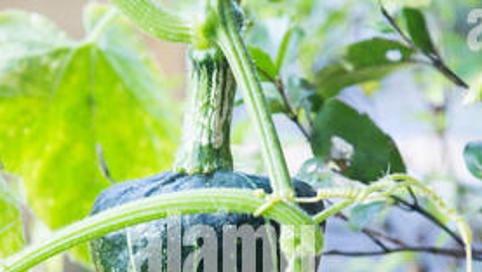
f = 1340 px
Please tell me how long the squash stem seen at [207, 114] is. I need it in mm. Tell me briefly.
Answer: 51 mm end to end.
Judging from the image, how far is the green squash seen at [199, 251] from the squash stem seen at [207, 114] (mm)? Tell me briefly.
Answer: Roughly 60 mm.
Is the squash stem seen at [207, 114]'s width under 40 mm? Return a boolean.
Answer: True
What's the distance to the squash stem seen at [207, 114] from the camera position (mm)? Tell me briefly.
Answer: 544 mm from the camera.
